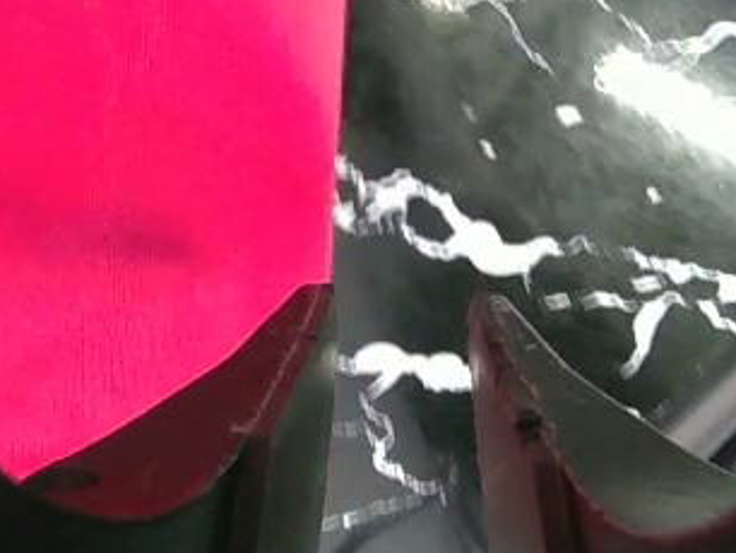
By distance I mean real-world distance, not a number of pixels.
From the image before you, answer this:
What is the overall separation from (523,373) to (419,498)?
0.423 ft

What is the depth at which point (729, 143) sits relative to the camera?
6.83 inches

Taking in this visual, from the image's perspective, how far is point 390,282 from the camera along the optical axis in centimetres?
17.7

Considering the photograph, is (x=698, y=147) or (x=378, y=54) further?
(x=698, y=147)

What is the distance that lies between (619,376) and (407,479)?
5.5 centimetres

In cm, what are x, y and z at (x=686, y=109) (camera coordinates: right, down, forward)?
(5.8, -3.0, 16.5)

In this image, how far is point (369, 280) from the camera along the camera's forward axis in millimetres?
175

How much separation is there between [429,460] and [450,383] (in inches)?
1.03

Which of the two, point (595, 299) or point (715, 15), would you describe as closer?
point (715, 15)

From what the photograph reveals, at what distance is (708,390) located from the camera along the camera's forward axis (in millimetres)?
231

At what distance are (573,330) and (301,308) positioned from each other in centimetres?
8.4

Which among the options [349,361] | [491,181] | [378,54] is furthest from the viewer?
[349,361]

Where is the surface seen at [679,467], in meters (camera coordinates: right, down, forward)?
(0.027, 0.017, 0.082)

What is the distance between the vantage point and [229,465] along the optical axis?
0.081m

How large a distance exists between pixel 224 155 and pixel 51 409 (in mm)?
54

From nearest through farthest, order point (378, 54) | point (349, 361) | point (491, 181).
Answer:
point (378, 54), point (491, 181), point (349, 361)

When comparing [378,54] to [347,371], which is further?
[347,371]

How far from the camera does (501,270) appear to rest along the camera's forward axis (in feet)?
0.598

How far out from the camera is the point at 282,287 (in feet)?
0.520

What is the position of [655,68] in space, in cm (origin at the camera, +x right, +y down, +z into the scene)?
(5.0, -3.6, 15.7)

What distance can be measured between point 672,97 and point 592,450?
0.316 ft

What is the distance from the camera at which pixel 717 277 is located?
0.201m

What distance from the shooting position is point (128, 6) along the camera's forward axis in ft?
0.393
